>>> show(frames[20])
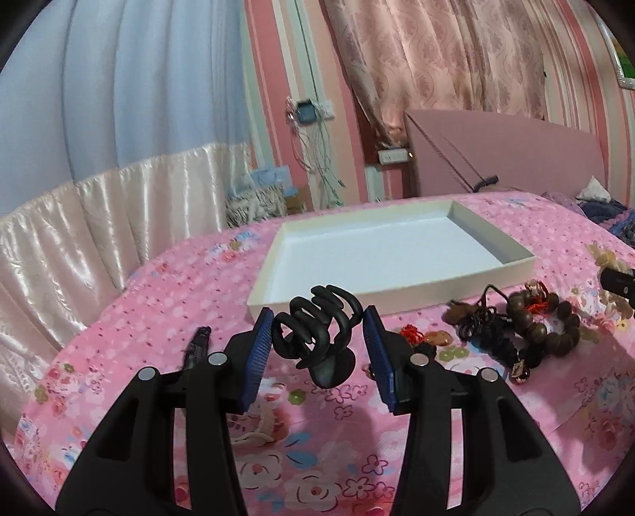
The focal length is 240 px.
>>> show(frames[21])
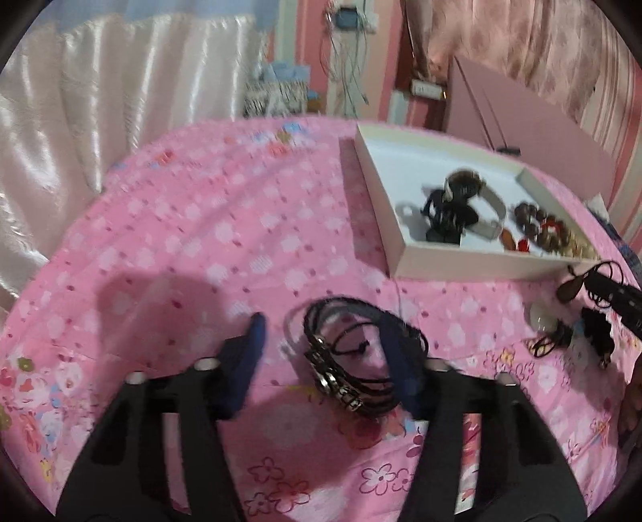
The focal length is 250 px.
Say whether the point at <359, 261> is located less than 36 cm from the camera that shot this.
yes
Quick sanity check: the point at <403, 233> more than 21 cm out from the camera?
no
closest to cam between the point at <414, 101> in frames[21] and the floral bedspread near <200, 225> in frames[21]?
the floral bedspread near <200, 225> in frames[21]
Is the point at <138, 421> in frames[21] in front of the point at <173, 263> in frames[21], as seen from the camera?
yes
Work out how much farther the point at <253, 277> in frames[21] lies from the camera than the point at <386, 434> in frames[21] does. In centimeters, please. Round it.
6 cm
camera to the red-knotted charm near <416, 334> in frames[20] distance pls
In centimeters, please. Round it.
18 cm
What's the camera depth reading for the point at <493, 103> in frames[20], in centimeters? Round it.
92 cm
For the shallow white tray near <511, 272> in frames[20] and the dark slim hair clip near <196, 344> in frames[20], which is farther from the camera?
the shallow white tray
